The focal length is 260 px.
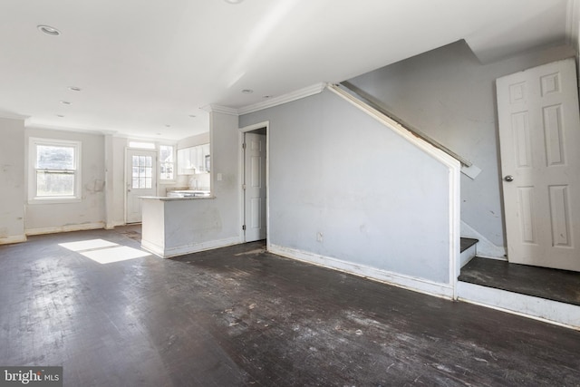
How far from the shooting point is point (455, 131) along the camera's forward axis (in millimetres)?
3346

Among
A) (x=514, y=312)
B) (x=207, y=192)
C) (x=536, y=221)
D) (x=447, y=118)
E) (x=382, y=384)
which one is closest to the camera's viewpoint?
(x=382, y=384)

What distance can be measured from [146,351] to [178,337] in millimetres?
216

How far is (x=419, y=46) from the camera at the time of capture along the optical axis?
2590 mm

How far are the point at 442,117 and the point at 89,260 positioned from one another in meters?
5.31

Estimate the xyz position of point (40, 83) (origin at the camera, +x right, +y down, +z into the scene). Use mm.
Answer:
(-3284, -1442, 3473)

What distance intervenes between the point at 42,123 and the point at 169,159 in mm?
2904

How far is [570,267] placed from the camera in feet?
8.31

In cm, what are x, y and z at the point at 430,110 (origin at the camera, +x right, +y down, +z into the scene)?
(189, -112, 354)

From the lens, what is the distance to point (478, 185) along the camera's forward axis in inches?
126

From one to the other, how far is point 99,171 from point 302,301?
22.0ft

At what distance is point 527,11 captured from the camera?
2.08m

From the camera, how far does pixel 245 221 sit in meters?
4.91

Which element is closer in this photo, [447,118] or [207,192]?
[447,118]

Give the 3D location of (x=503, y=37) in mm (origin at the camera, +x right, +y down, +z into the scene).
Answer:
(1994, -1456, 2467)

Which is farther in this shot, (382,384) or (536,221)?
(536,221)

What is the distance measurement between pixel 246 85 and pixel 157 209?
237 cm

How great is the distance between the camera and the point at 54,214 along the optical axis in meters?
6.11

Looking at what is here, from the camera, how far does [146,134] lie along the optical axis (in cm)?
707

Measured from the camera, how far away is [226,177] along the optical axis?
4.62 metres

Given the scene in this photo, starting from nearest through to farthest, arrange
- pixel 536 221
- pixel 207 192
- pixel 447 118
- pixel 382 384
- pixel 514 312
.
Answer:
pixel 382 384
pixel 514 312
pixel 536 221
pixel 447 118
pixel 207 192

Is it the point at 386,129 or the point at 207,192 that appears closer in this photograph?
the point at 386,129

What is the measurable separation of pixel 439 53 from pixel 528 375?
350 centimetres
